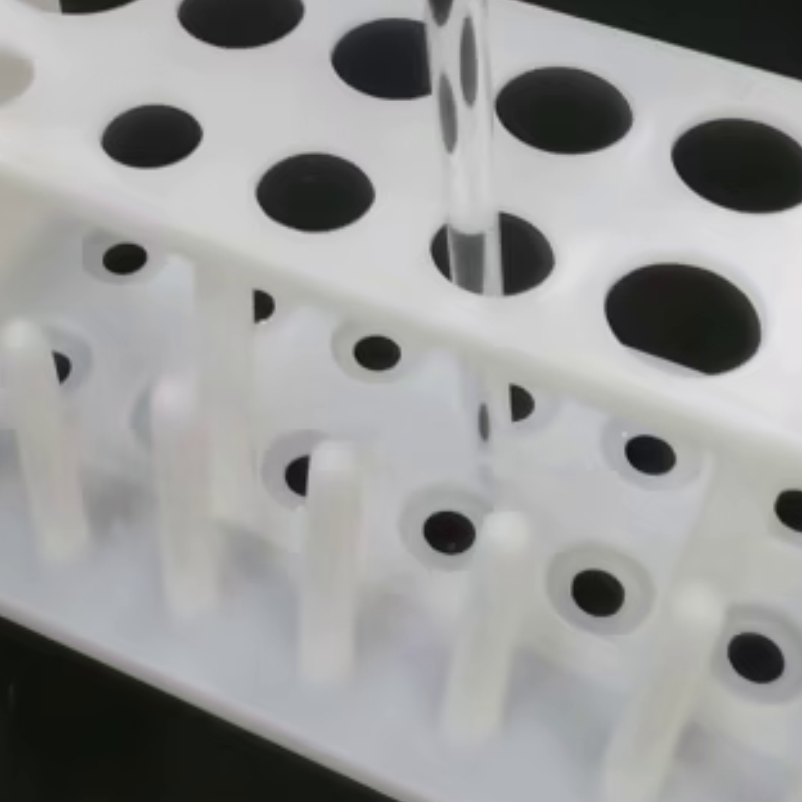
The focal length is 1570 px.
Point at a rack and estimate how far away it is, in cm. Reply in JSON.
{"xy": [196, 250], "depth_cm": 23.4}
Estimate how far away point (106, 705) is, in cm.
27.6
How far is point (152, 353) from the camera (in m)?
0.321
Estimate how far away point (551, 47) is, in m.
0.255
